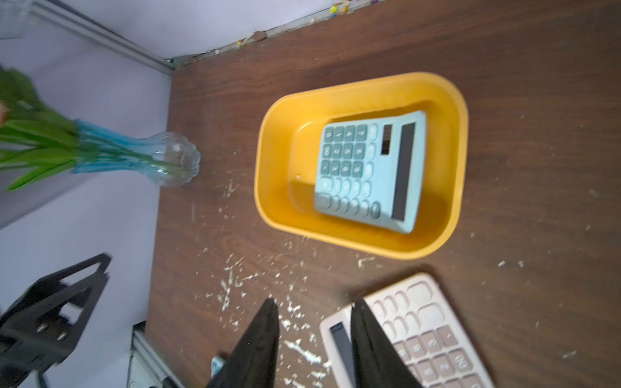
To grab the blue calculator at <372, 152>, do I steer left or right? Right
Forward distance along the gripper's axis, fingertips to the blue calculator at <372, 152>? 7.2 inches
